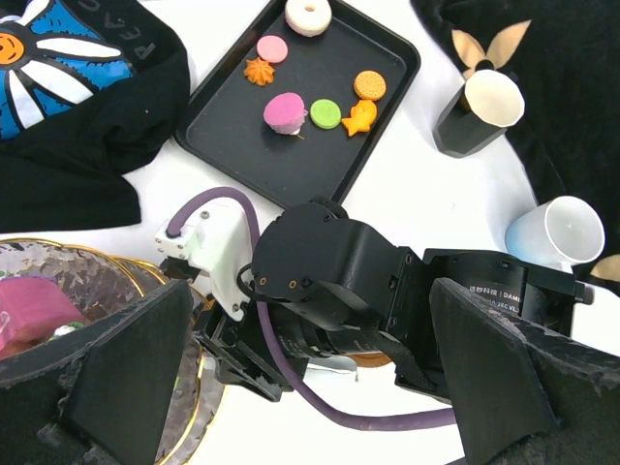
Query: Ranking the objects by how close they appear to the image's bottom edge, closest first, does the pink pastry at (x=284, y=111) rank above the white mug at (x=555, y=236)?
Result: no
Query: If the white mug were nudged slightly leftward in the image, would it get farther sideways from the pink pastry?
Result: no
Query: Using screen coordinates where y increases downward, is the dy needed to move a cursor from the pink pastry to the white mug positive or negative?
Result: positive
Query: If a spotlight sweeping sideways lit the pink pastry first and then the white mug, which way was it moving, right or left?
Result: right
Query: One statement says the black flower cloth at (x=612, y=62) is right of the image centre; another says it is left. Which should be rejected, the first or the second?
Result: the second
